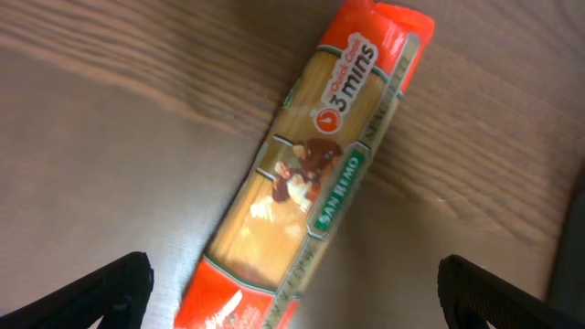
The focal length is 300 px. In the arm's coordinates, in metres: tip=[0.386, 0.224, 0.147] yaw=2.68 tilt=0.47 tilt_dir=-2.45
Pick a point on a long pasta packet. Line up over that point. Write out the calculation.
Long pasta packet: pixel (262, 254)
Where the gripper would land: (258, 205)
Error right in the picture ≈ 0.004 m
Error up in the picture ≈ -0.037 m
Picture right, in the arm's axes = (cos(yaw), sin(yaw)) = (cos(2.68), sin(2.68)) = (-0.895, 0.445)
Picture up, in the arm's axes = (-sin(yaw), cos(yaw)) = (-0.445, -0.895)
Move = error right × picture right + error up × picture up = 0.004 × (-0.895, 0.445) + (-0.037) × (-0.445, -0.895) = (0.013, 0.035) m
Goal = tip + move = (0.386, 0.224) + (0.013, 0.035) = (0.399, 0.259) m
Length of the move = √(0.013² + 0.035²) = 0.037 m
Lined up already (within 0.02 m)? 0.037 ≥ 0.02, so no
